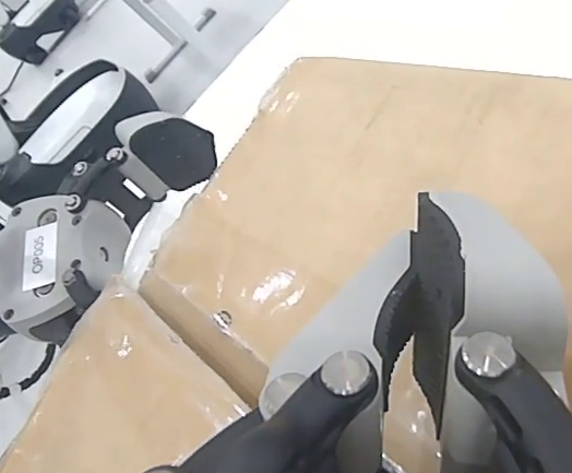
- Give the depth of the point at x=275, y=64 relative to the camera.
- About 64.6cm.
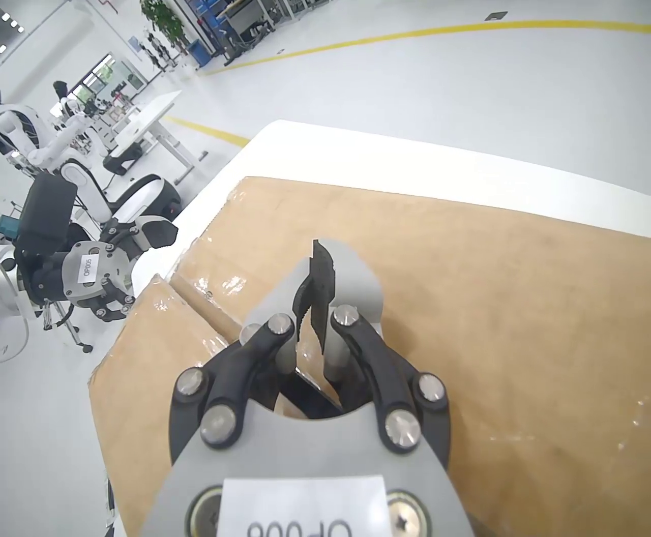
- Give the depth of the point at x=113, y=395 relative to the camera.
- About 17.1cm.
